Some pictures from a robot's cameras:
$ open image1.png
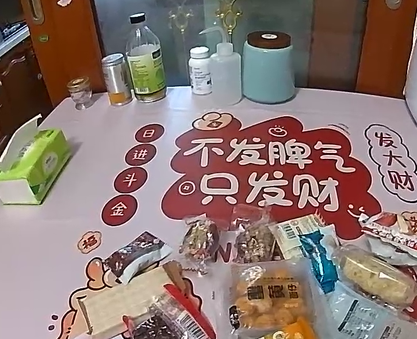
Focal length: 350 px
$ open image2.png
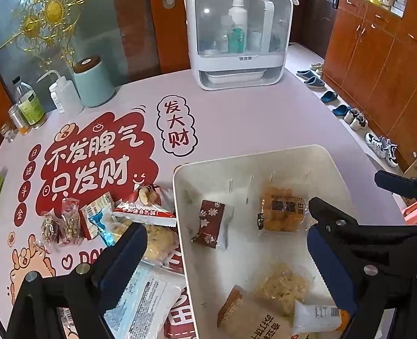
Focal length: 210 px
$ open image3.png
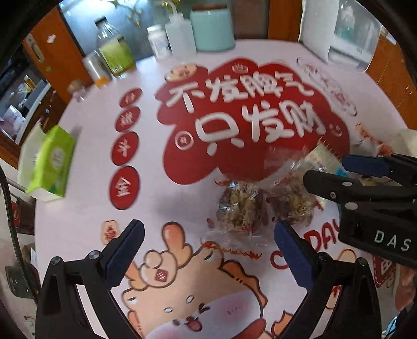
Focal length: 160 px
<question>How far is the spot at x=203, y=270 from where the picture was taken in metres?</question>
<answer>0.148 m</answer>
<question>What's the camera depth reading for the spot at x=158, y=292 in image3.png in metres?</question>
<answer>0.141 m</answer>
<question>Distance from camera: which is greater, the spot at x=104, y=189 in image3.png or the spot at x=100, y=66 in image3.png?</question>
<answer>The spot at x=100, y=66 in image3.png</answer>
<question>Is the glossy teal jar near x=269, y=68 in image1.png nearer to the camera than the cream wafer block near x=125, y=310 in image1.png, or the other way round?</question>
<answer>The cream wafer block</answer>
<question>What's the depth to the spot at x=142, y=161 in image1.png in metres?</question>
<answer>0.594 m</answer>
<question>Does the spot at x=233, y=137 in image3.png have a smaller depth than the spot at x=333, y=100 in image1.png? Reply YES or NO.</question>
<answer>YES</answer>
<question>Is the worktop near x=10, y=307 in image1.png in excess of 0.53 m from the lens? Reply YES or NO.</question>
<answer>NO</answer>
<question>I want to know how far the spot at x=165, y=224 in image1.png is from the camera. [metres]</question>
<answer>0.476 m</answer>
